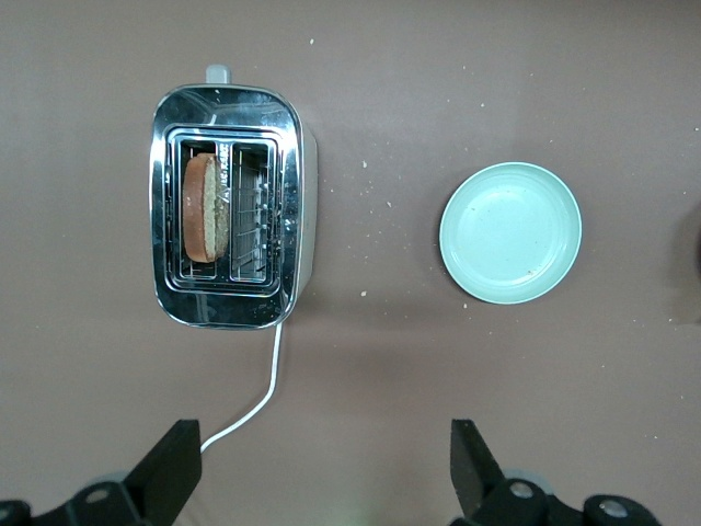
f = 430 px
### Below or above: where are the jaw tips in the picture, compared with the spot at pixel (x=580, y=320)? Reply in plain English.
The jaw tips appear below the spot at pixel (x=580, y=320) in the picture.

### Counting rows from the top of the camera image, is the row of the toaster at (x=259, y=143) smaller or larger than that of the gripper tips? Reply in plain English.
The row number is smaller for the toaster at (x=259, y=143).

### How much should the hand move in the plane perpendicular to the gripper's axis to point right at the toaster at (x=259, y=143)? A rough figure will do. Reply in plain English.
Just 83 mm left and 161 mm up.

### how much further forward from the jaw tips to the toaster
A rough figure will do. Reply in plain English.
264 mm forward.

